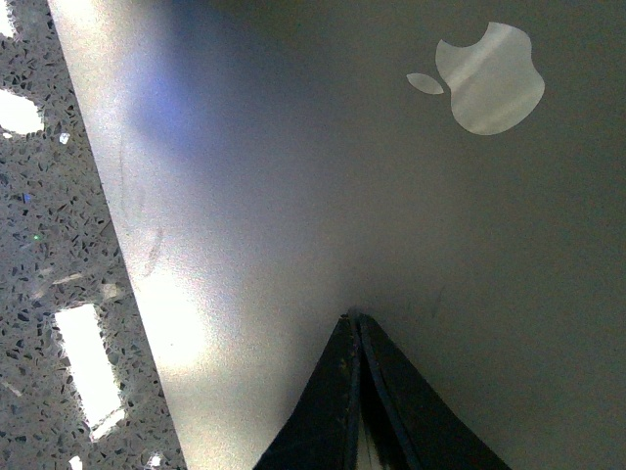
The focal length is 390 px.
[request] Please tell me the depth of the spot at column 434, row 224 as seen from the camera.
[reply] 103 millimetres or so.
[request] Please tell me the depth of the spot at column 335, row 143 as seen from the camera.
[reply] 103 millimetres or so.
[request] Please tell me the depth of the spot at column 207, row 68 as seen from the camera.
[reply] 103 millimetres or so.
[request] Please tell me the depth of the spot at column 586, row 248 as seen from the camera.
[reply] 103 millimetres or so.
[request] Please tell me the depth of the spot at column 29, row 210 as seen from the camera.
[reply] 113 millimetres or so.
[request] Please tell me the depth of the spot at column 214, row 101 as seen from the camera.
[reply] 103 millimetres or so.
